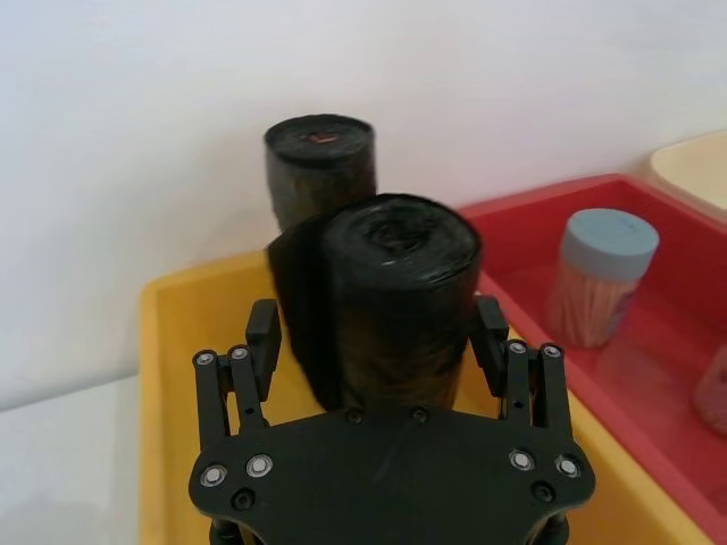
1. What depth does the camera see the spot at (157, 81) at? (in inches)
~7.9 in
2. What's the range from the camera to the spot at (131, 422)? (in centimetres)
~27.0 cm
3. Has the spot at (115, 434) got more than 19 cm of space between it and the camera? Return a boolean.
true
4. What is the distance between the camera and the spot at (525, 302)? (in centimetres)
~34.1 cm
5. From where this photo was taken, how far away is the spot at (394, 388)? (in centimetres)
~13.4 cm
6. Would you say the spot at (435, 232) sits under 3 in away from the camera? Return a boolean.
false
